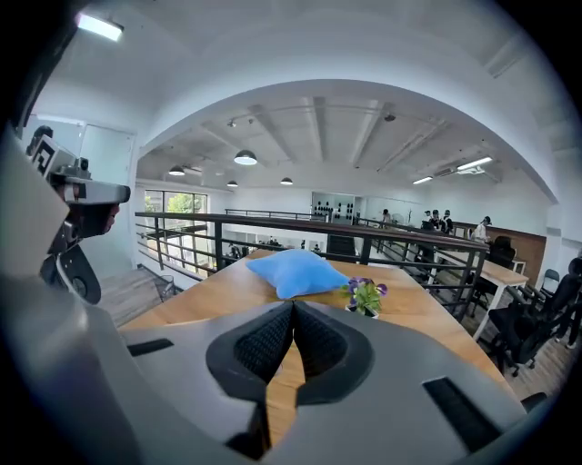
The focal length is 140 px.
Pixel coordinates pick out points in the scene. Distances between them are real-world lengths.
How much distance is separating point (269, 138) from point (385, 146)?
3.940 metres

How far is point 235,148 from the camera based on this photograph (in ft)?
15.389

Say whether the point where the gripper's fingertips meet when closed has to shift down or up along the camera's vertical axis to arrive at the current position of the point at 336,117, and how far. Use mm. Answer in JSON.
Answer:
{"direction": "up", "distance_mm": 3205}

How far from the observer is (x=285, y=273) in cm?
40.0

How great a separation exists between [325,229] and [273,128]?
438.4 cm

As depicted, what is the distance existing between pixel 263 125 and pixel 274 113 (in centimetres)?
46.6

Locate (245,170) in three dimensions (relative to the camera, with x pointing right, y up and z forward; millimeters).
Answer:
(-2530, 3438, 6751)

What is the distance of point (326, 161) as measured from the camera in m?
5.821

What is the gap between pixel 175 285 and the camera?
4.252 ft

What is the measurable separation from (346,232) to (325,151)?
18.110 feet

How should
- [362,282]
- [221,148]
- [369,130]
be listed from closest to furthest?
[362,282], [369,130], [221,148]

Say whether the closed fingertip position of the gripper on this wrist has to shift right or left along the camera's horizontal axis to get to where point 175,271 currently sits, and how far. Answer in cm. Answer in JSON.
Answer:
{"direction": "left", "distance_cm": 171.1}

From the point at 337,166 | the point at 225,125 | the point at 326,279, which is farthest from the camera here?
the point at 337,166

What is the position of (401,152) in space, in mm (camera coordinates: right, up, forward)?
(3528, 2685, 3384)

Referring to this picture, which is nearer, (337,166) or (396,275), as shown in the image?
(396,275)

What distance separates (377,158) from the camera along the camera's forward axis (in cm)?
462.1

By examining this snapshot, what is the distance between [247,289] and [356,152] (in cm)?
585.0

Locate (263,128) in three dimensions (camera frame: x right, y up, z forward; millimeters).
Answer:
(-872, 3090, 3372)

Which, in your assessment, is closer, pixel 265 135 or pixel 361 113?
pixel 361 113

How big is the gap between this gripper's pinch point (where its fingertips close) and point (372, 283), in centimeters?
30.8

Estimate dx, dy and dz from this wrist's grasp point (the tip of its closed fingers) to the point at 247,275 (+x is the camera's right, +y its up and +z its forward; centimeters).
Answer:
(-20.3, -13.9, 49.6)

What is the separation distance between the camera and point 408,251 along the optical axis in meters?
2.203

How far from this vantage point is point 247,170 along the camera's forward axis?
672.7cm

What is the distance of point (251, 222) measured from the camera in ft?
3.620

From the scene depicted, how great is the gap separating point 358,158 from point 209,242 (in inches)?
336.74

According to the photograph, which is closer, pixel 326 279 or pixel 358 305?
pixel 358 305

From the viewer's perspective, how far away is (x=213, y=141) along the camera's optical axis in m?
4.028
